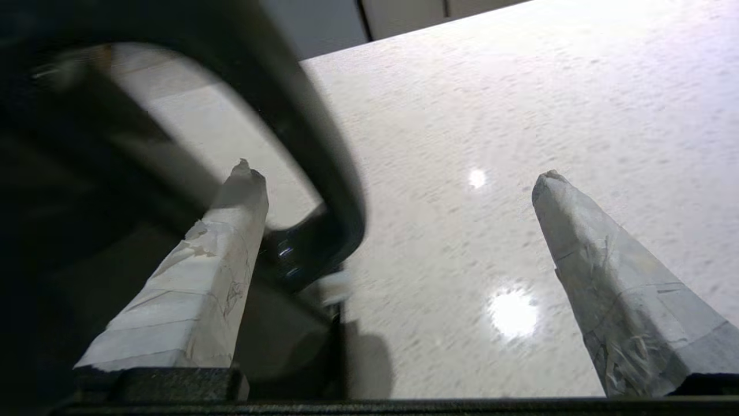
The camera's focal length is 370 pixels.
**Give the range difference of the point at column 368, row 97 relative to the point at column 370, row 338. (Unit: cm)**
13.0 centimetres

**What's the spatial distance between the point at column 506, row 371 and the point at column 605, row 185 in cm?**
14.0 centimetres

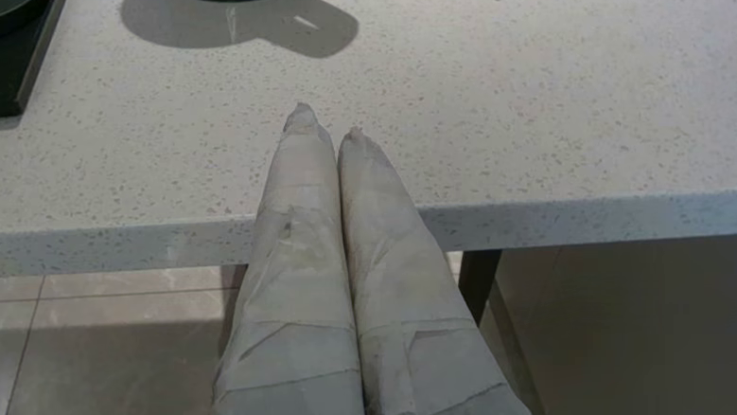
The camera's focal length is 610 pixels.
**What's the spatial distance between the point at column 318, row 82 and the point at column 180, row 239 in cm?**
14.1 centimetres

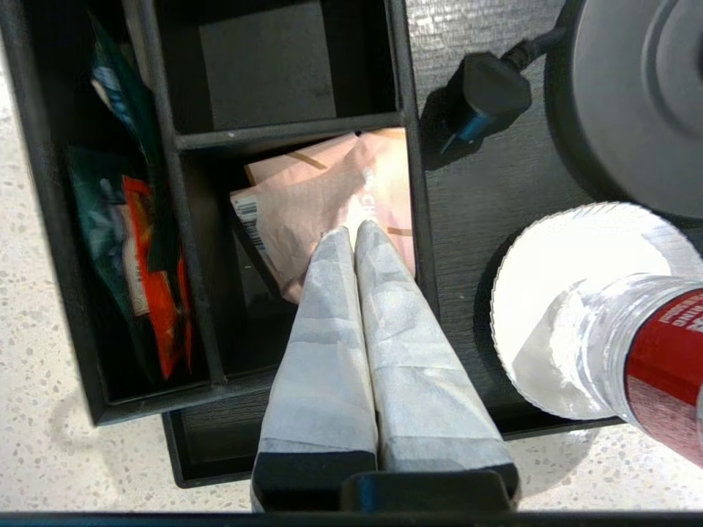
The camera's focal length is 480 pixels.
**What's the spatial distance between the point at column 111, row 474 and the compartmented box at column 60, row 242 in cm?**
16.6 centimetres

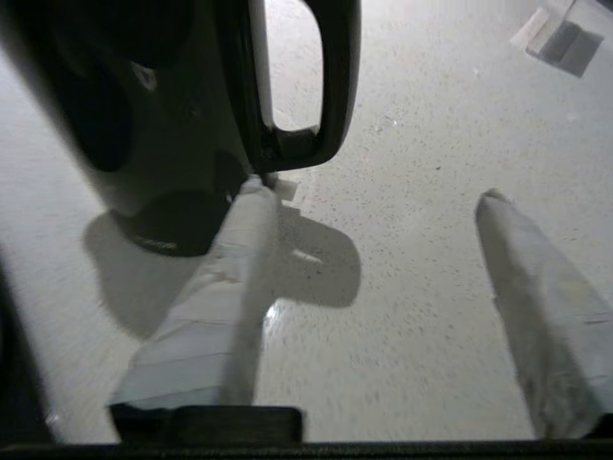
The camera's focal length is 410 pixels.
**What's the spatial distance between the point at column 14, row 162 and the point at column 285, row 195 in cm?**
21.8 centimetres

